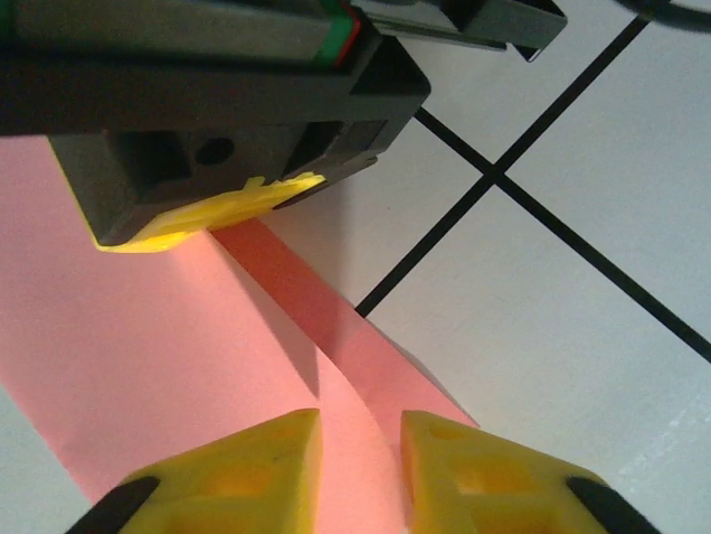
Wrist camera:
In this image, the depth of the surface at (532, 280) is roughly 12.0cm.
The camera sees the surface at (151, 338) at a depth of 13.8cm.
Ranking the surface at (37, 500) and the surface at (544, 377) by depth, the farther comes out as the surface at (37, 500).
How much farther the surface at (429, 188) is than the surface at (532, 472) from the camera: 6.1cm.
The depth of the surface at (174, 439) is 13.2cm.
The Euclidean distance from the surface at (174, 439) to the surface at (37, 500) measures 5.1cm.
